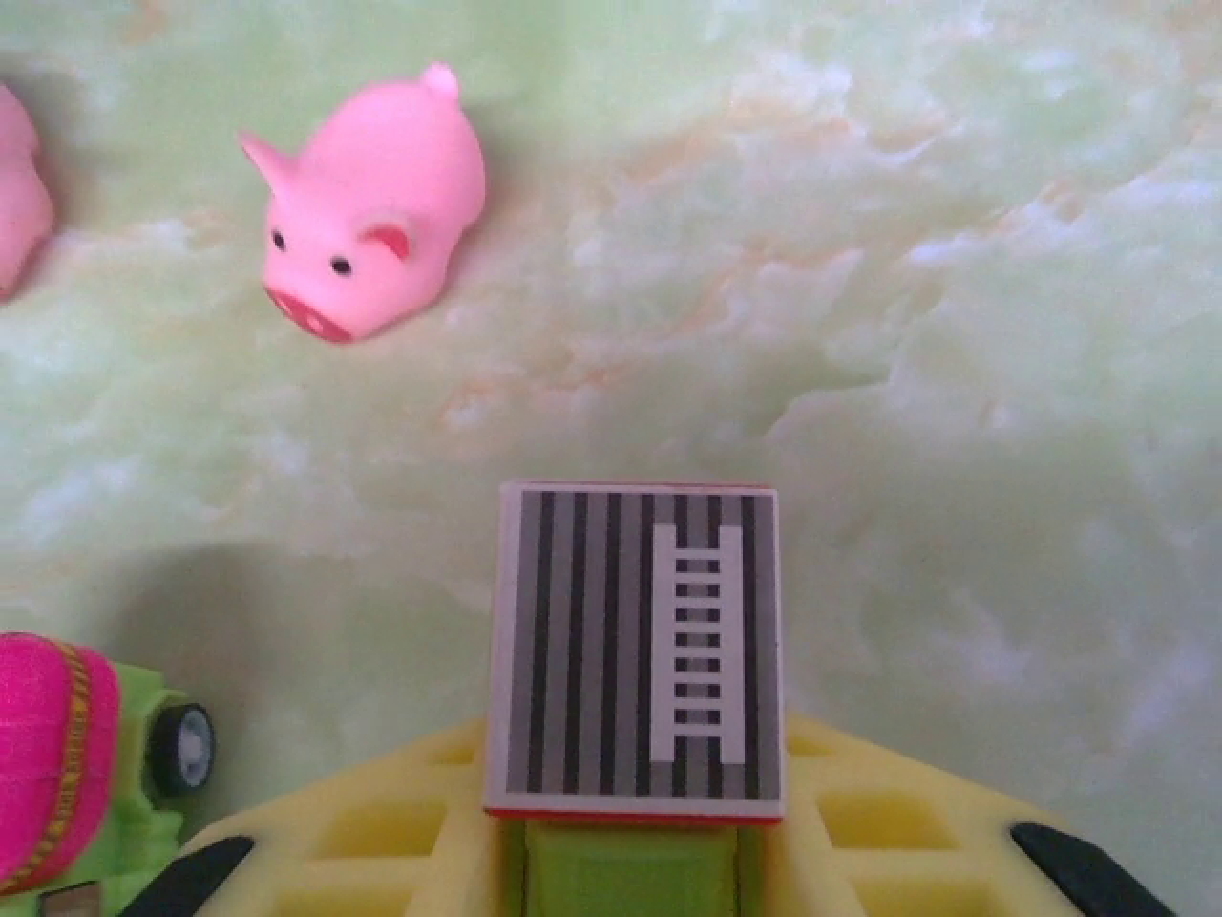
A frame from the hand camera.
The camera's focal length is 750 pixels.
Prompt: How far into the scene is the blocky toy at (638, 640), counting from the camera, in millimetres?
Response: 66 millimetres

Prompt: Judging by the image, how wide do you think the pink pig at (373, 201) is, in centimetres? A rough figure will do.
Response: 4 centimetres

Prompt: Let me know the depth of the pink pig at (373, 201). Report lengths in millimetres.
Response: 120 millimetres

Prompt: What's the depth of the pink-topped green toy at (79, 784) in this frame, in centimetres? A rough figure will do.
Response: 9 centimetres

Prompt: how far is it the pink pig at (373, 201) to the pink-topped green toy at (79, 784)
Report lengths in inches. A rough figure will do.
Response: 4 inches

